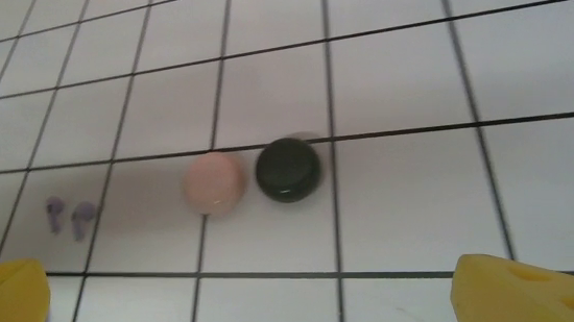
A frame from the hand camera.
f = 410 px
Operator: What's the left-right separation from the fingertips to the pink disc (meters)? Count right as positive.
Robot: -0.022
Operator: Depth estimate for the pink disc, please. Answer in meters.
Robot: 0.307
